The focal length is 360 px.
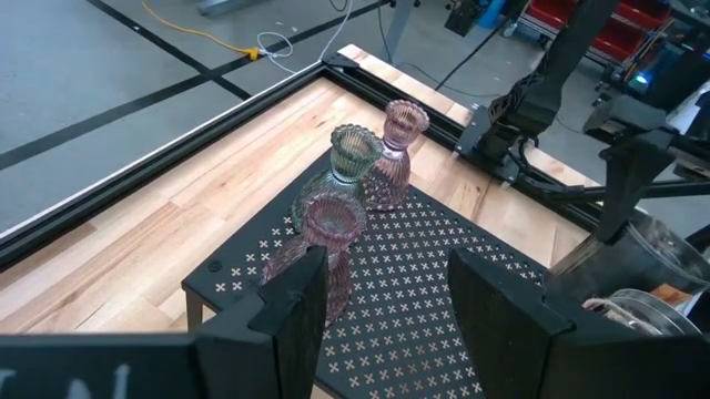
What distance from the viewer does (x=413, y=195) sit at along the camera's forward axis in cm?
37.3

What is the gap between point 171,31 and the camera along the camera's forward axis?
2237mm

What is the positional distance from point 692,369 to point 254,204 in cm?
47.3

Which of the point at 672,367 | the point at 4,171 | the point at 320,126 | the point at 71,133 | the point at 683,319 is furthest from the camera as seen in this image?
the point at 71,133

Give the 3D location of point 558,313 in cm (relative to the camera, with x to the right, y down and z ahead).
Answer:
(3.7, 2.0, 6.5)

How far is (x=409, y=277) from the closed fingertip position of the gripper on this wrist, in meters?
0.204

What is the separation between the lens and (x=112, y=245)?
15.21 inches

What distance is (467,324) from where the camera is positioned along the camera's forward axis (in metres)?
0.091

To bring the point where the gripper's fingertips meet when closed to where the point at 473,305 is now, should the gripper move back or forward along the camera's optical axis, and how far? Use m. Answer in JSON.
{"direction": "back", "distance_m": 0.022}

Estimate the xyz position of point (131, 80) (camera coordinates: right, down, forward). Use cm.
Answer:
(-117.3, -63.5, 184.2)

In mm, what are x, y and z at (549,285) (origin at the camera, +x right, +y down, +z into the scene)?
(183, 79, 340)

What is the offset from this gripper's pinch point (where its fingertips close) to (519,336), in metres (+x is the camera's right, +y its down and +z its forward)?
(0.021, 0.006, -0.042)

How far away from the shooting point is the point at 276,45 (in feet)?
8.231

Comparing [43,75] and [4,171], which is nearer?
[4,171]

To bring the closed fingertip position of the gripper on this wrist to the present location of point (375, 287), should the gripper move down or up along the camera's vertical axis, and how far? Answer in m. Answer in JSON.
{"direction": "down", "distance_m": 0.050}

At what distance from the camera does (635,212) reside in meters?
0.286

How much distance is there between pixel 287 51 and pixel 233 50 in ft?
1.229

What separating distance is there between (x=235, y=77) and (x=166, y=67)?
0.368 meters

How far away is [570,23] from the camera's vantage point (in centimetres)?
51.6

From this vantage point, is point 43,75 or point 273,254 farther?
point 43,75

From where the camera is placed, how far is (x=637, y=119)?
26.0 cm

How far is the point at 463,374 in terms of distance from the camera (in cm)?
26.3

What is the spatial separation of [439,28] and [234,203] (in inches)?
146.84

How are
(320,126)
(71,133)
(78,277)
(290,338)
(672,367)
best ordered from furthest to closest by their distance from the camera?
(71,133)
(320,126)
(78,277)
(290,338)
(672,367)

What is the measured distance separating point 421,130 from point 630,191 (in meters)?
0.167

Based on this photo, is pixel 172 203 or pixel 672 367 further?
pixel 172 203

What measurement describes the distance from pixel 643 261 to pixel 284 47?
2.643 meters
